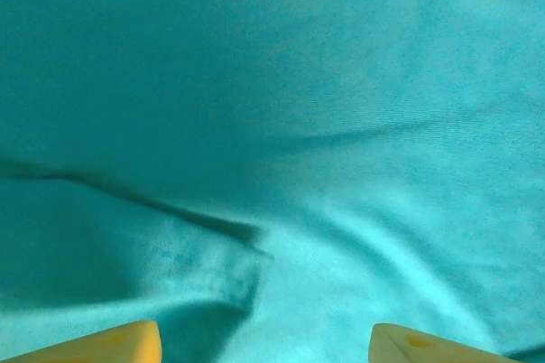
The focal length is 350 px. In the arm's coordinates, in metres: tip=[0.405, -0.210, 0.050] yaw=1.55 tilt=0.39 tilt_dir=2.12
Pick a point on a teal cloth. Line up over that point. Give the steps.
Teal cloth: pixel (356, 139)
Where the gripper would land: (237, 291)
Gap right in the picture ≈ 0.042 m
Gap up in the picture ≈ 0.050 m
Picture right, in the arm's axes = (cos(yaw), sin(yaw)) = (cos(1.55), sin(1.55)) = (0.021, 1.000)
Picture up, in the arm's axes = (-sin(yaw), cos(yaw)) = (-1.000, 0.021)
Move = gap right · picture right + gap up · picture up = 0.042 · (0.021, 1.000) + 0.050 · (-1.000, 0.021) = (-0.049, 0.043) m
New position = tip + move = (0.405, -0.210) + (-0.049, 0.043) = (0.356, -0.167) m
Distance to move = √((-0.049)² + 0.043²) = 0.065 m
Lined up to begin with (within 0.02 m)? 0.065 ≥ 0.02, so no
